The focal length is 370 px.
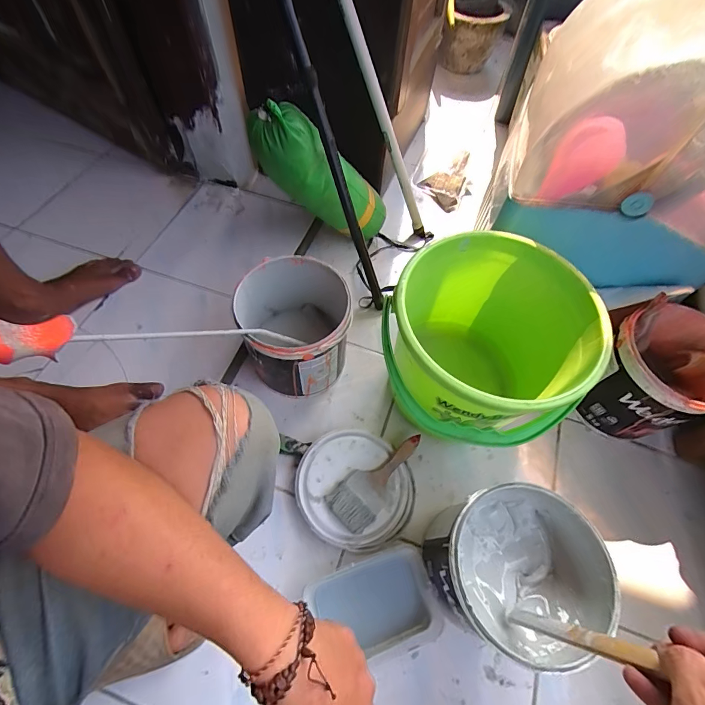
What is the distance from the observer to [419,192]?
99.8cm

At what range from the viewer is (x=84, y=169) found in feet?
3.216

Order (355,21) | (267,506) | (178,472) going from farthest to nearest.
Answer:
(355,21) > (267,506) > (178,472)

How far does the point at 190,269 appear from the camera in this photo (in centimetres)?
89.5

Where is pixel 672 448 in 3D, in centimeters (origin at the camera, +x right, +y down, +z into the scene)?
(58.7, 17.6, 67.4)

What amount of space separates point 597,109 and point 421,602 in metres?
0.732

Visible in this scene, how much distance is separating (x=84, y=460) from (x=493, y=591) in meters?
0.451

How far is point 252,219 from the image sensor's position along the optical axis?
0.890 metres

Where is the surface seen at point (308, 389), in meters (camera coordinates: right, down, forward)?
(-0.076, 0.064, 0.638)

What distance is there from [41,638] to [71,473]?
144 millimetres

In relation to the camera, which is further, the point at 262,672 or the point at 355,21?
the point at 355,21

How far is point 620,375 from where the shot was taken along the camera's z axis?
588 mm

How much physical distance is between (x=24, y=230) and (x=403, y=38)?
0.910 m

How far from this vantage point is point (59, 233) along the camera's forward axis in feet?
2.741

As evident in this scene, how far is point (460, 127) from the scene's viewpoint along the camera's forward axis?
54.49 inches

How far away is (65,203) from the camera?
0.893 meters

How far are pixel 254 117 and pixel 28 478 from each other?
61.4 cm

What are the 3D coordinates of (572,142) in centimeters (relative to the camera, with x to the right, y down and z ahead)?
(32.9, -31.5, 55.1)

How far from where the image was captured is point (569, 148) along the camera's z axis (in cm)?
56.0

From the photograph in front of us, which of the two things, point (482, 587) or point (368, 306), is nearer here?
point (482, 587)

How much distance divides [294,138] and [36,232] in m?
0.671

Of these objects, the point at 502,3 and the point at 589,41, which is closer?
the point at 589,41

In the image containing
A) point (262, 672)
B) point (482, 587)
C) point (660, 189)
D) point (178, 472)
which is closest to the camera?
point (262, 672)
